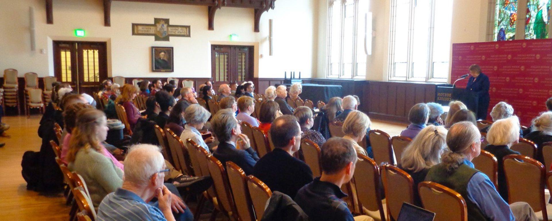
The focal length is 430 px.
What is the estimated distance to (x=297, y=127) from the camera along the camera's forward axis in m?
2.91

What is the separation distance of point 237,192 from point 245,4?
12.5 metres

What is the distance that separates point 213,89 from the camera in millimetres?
15359

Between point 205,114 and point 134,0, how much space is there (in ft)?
34.5

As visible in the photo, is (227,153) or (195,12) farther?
(195,12)

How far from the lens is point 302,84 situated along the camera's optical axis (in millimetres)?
12312

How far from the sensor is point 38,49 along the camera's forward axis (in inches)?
502

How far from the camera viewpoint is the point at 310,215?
1946 mm

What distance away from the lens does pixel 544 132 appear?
409cm

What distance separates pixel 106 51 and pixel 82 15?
1283mm

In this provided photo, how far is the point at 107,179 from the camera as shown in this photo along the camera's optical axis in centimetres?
277

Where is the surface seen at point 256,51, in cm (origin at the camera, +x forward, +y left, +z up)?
(1546, 71, 211)

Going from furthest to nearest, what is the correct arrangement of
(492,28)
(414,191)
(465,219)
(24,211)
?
(492,28)
(24,211)
(414,191)
(465,219)

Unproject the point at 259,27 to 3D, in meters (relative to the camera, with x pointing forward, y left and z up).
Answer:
(15.30, 0.57, 2.93)

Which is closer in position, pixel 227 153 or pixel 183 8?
pixel 227 153

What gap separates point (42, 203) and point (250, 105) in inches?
100

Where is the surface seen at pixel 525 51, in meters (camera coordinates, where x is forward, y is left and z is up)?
(8.38, -4.81, 1.14)

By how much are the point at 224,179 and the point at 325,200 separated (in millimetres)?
1139

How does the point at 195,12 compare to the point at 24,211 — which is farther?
the point at 195,12

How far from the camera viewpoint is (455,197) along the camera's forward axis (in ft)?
7.13

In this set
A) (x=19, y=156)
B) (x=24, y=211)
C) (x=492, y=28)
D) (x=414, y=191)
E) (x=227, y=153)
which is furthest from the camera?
(x=492, y=28)

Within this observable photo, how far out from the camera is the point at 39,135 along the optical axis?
529cm

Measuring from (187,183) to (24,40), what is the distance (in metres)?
11.9
